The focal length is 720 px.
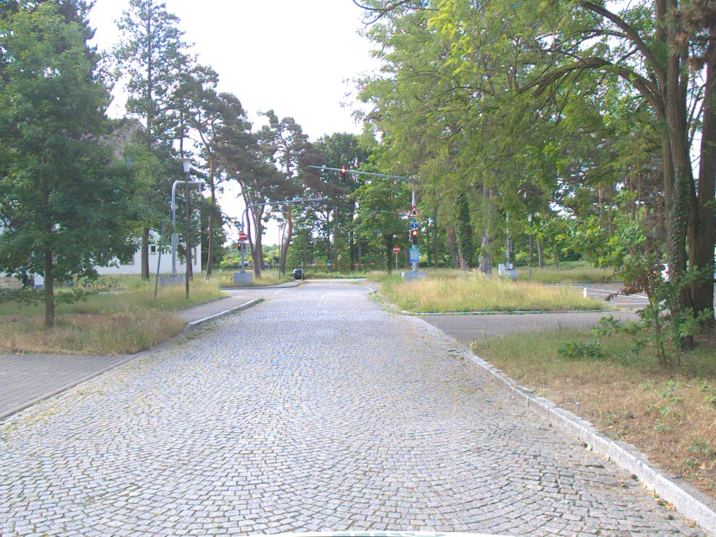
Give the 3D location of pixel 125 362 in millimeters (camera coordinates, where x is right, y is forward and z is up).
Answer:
(-4174, 12917, -1607)

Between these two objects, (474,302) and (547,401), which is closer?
(547,401)

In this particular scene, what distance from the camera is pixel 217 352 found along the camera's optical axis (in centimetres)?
1367

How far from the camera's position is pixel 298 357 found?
40.4 feet

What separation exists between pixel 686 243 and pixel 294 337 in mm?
8088

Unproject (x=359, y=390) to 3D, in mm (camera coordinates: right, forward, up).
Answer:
(18, 9046, -1454)

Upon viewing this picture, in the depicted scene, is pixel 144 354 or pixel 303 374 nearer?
pixel 303 374

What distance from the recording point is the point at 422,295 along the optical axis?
26010 millimetres

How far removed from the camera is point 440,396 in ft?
28.9

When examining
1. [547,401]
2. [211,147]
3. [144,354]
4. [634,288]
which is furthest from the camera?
[211,147]

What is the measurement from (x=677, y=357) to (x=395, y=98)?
234 inches

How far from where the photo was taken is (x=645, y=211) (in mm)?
8845

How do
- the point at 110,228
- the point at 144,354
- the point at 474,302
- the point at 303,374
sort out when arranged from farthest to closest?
the point at 474,302
the point at 110,228
the point at 144,354
the point at 303,374

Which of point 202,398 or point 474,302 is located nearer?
point 202,398

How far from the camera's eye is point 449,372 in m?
10.9

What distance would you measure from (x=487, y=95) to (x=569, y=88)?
3472 mm

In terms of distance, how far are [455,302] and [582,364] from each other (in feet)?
48.5

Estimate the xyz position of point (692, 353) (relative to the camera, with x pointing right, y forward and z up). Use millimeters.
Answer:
(4896, 10624, -1185)

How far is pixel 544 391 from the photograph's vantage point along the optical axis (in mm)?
8544

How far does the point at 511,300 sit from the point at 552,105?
12.2 metres

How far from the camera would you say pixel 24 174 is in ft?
48.2

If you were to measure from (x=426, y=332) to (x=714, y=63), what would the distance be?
38.1 feet

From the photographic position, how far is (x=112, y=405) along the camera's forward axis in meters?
8.44
